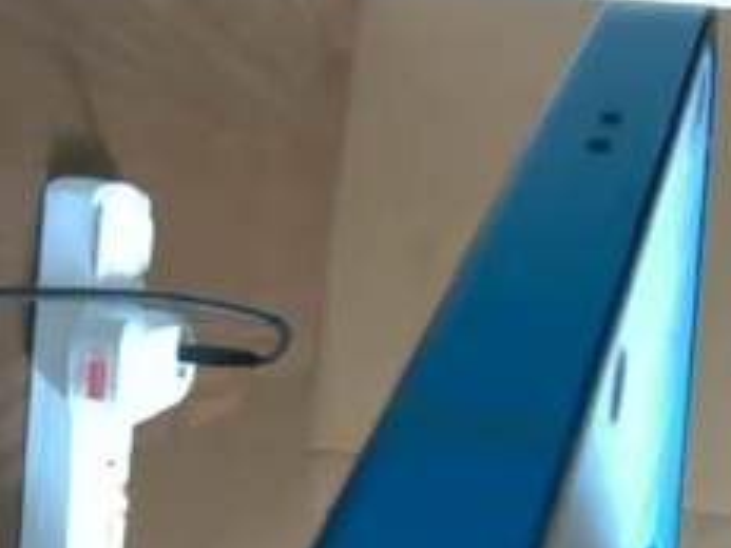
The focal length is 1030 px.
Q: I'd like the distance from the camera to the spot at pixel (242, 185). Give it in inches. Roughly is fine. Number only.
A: 28
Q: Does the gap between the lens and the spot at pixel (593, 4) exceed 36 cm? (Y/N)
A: Y.
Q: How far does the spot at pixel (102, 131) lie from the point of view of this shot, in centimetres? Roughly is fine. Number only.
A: 53
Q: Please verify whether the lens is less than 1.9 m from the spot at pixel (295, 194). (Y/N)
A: Y.
